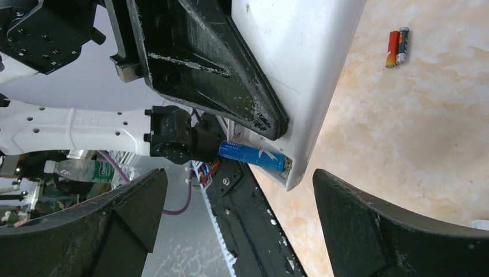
Sliding the red battery near (x=394, y=34) toward the blue battery near (x=234, y=151)? Push it left or right, as the camera sees it?
Options: left | right
=> left
Starting your eye at the blue battery near (x=234, y=151) in the image and moving it to the red battery near (x=394, y=34), does your gaze move right or left?
Options: right | left
=> right
